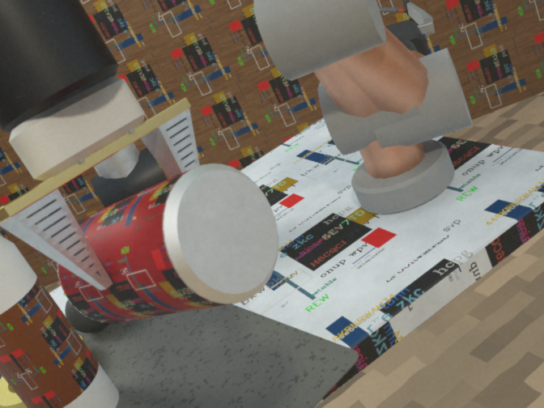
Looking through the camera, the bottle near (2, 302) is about 555 mm away.
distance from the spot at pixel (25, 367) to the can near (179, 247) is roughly 372 mm
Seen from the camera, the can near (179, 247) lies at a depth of 278 mm.
